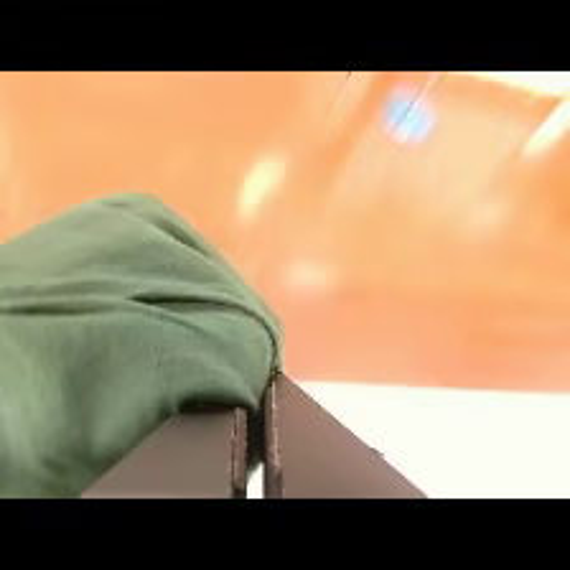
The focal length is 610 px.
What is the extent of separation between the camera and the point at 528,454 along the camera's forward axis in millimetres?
812

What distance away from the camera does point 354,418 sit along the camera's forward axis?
29.91 inches

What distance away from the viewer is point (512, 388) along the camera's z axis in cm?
86.9
